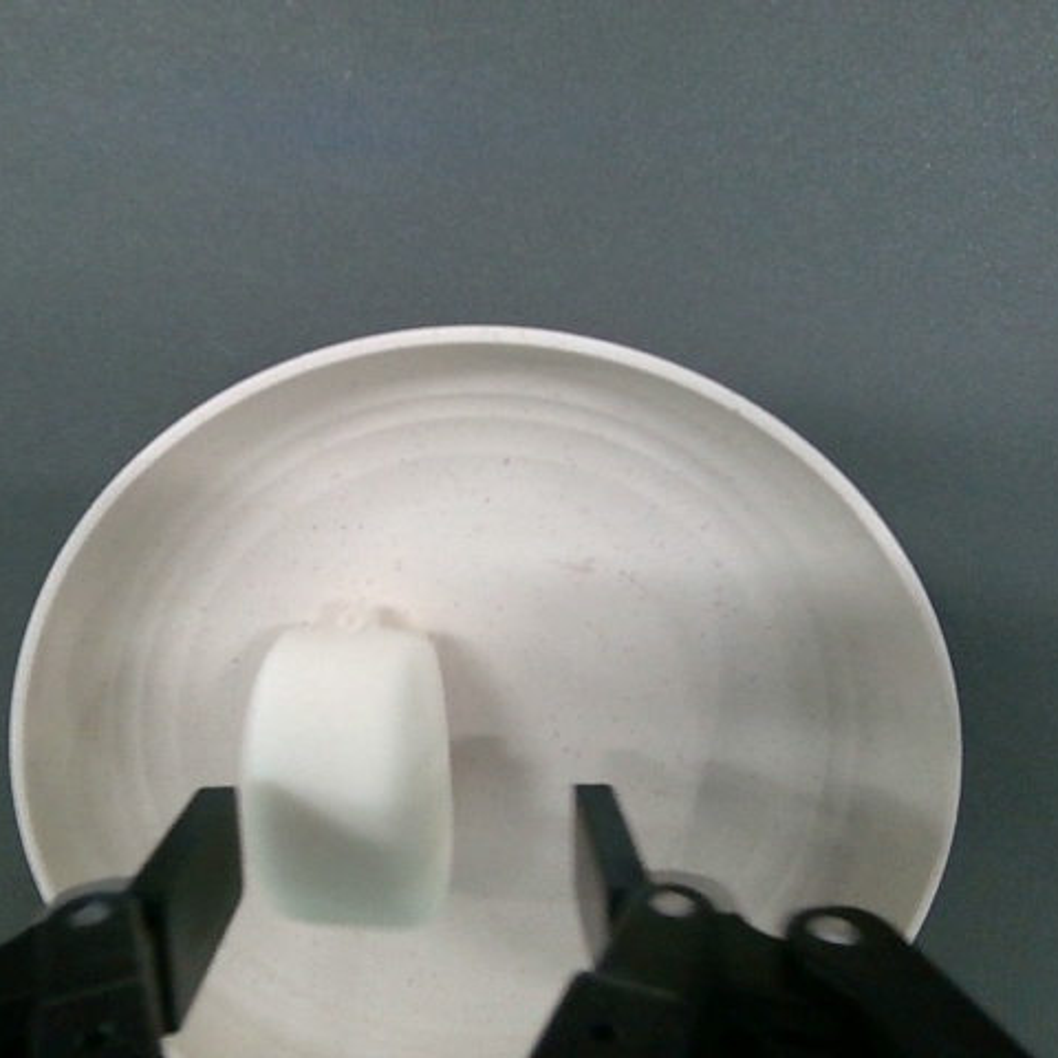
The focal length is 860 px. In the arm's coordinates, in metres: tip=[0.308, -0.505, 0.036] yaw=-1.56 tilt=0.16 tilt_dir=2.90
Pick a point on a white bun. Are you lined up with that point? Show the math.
White bun: at (349, 772)
Going straight down, the gripper lands at: (407, 861)
Gap right in the image ≈ -0.009 m
Gap up in the image ≈ 0.023 m
Image right, in the arm's axes = (cos(yaw), sin(yaw)) = (cos(-1.56), sin(-1.56)) = (0.011, -1.000)
Image up, in the arm's axes = (-sin(yaw), cos(yaw)) = (1.000, 0.011)
Move = gap right · image right + gap up · image up = -0.009 · (0.011, -1.000) + 0.023 · (1.000, 0.011) = (0.023, 0.009) m
Target = tip + move = (0.308, -0.505) + (0.023, 0.009) = (0.331, -0.496) m
Distance to move = √(0.023² + 0.009²) = 0.025 m
Lined up (within 0.02 m)? 0.025 ≥ 0.02, so no
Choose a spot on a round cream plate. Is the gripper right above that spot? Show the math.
Round cream plate: at (675, 574)
Going straight down, the gripper lands at: (407, 861)
Gap right in the image ≈ 0.056 m
Gap up in the image ≈ 0.045 m
Image right, in the arm's axes = (cos(yaw), sin(yaw)) = (cos(-1.56), sin(-1.56)) = (0.011, -1.000)
Image up, in the arm's axes = (-sin(yaw), cos(yaw)) = (1.000, 0.011)
Move = gap right · image right + gap up · image up = 0.056 · (0.011, -1.000) + 0.045 · (1.000, 0.011) = (0.046, -0.056) m
Target = tip + move = (0.308, -0.505) + (0.046, -0.056) = (0.354, -0.561) m
Distance to move = √(0.046² + (-0.056)²) = 0.072 m
Lined up (within 0.02 m)? 0.072 ≥ 0.02, so no
